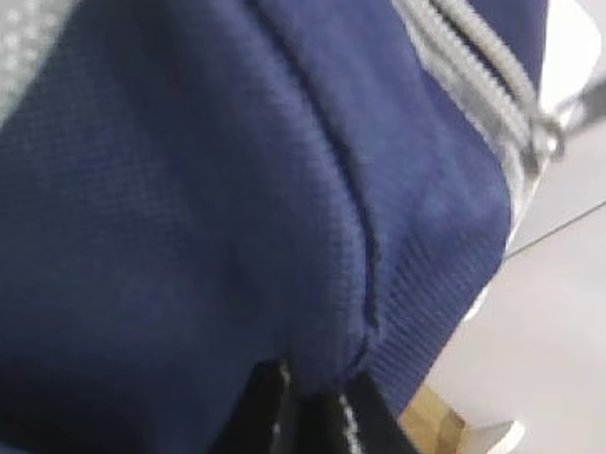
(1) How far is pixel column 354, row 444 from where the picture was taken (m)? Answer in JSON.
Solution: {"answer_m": 0.092}
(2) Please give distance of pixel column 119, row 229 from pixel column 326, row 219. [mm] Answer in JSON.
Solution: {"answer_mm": 34}
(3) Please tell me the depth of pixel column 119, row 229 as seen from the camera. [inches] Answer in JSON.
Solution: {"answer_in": 4.7}
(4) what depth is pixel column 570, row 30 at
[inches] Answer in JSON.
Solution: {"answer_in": 31.0}
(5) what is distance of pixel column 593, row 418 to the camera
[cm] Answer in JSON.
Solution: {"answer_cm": 146.7}
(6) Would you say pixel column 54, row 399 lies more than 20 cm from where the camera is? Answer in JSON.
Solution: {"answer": false}
